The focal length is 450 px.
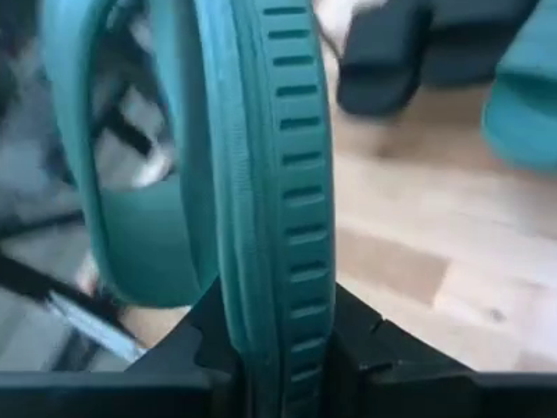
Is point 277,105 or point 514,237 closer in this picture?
point 277,105

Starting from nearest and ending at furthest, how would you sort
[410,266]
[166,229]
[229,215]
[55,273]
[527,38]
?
1. [229,215]
2. [166,229]
3. [527,38]
4. [410,266]
5. [55,273]

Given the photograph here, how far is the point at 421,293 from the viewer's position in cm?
41.8

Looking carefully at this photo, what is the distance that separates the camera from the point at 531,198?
0.407m

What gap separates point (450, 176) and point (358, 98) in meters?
0.122

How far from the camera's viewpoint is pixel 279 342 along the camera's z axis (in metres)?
0.069

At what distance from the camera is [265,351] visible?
0.067 m

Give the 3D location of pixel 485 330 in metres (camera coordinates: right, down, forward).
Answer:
(0.161, 0.096, 0.374)

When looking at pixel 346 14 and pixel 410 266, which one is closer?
pixel 410 266

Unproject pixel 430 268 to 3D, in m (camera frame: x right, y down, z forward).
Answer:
(0.136, 0.053, 0.425)

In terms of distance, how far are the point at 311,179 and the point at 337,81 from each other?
1.558ft

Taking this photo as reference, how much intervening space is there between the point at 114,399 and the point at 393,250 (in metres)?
0.439

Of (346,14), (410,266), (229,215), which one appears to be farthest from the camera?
(346,14)

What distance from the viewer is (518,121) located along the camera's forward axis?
36.8 cm

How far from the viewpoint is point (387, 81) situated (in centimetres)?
47.5

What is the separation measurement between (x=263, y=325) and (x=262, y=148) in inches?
1.02

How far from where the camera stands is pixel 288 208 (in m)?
0.066

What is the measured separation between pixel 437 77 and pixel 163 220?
1.177ft

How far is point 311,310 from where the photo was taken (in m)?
0.069

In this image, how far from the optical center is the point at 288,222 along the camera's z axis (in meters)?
0.066

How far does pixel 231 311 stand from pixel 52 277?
607 millimetres

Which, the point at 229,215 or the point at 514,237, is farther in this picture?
the point at 514,237

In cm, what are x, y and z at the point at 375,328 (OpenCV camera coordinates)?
(1.5, 1.9, 7.2)
